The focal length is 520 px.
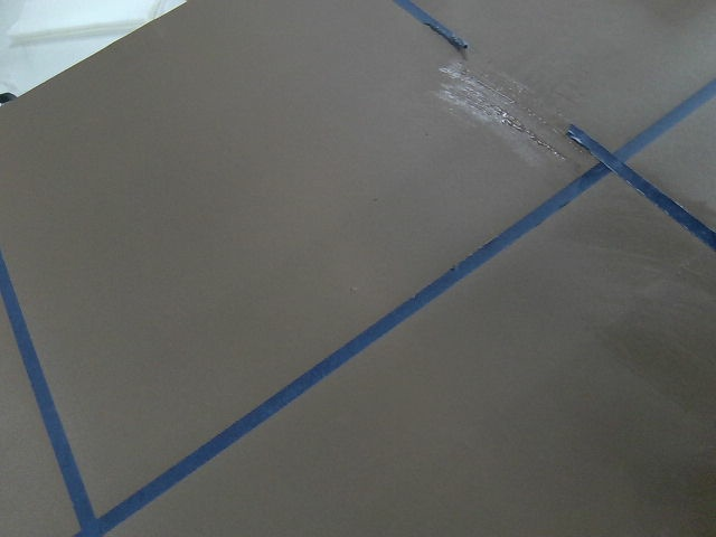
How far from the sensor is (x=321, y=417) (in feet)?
1.174

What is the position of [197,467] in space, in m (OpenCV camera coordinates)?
(-0.110, 0.134, 0.356)

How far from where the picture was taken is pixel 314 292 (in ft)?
1.297

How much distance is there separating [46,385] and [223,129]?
25.6cm

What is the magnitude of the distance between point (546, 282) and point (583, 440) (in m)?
0.108

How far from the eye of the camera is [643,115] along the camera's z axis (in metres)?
0.412

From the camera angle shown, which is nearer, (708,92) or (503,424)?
(503,424)

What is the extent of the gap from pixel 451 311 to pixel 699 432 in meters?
0.170

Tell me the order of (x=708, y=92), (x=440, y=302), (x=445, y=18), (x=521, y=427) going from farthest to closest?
(x=445, y=18) → (x=708, y=92) → (x=440, y=302) → (x=521, y=427)

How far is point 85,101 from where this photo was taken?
0.509 metres

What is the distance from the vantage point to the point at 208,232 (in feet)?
1.412

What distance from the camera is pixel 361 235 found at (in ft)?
1.341

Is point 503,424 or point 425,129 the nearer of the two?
point 503,424

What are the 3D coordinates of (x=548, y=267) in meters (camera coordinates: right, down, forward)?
(0.137, -0.003, 0.375)

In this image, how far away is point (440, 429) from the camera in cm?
34.4

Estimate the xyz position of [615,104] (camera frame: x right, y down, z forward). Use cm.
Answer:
(20.8, -13.5, 42.0)

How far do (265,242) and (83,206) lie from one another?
0.177 m

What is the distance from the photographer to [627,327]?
35.2cm

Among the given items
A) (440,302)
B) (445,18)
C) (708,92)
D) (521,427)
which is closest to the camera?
(521,427)

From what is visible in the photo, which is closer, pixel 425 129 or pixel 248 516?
pixel 248 516

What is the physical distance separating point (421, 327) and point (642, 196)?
192 millimetres

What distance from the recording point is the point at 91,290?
1.395 feet

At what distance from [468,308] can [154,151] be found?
1.023 ft
